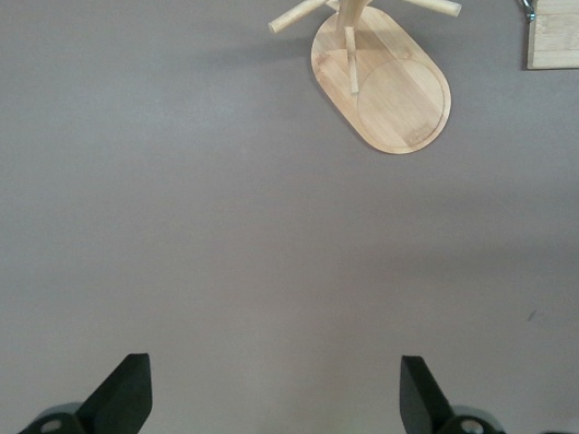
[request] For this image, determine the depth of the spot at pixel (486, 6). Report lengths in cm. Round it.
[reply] 56 centimetres
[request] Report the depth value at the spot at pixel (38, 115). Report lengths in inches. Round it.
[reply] 25 inches
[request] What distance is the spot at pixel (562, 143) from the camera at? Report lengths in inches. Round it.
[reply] 23 inches
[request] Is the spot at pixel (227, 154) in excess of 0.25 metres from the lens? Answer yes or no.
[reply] yes
